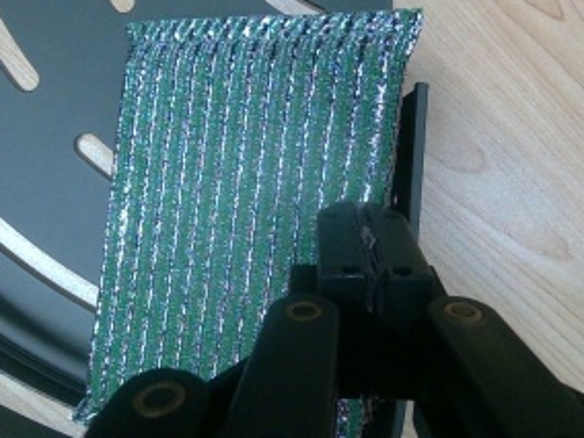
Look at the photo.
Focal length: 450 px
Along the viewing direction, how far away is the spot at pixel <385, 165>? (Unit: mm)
115
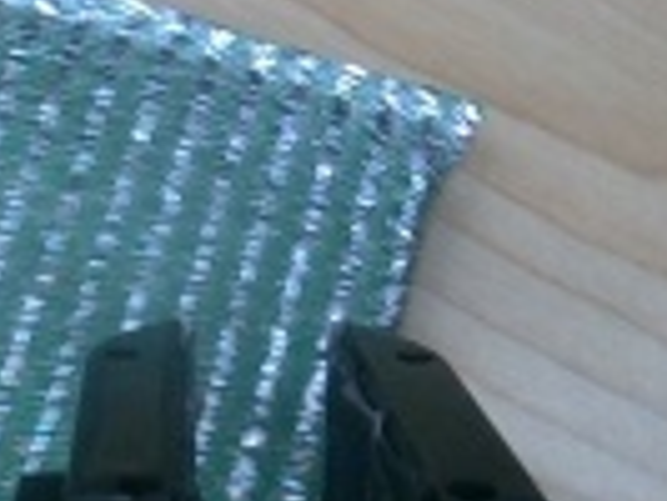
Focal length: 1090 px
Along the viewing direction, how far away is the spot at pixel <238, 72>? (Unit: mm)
160
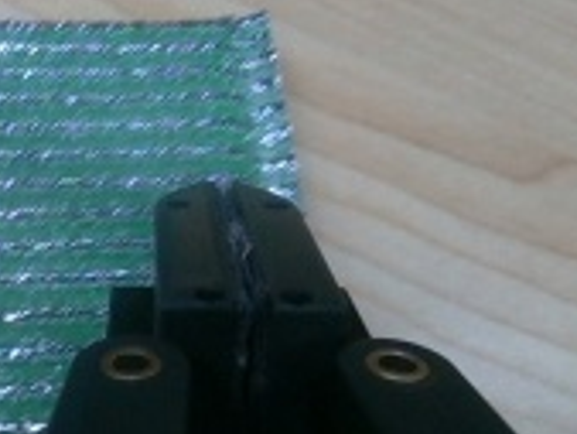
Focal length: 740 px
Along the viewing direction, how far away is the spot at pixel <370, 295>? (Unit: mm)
151
